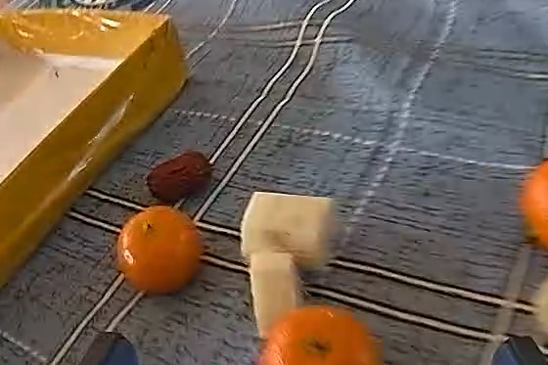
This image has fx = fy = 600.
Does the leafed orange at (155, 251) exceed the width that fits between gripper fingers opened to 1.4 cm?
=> yep
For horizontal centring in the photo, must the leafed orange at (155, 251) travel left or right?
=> right
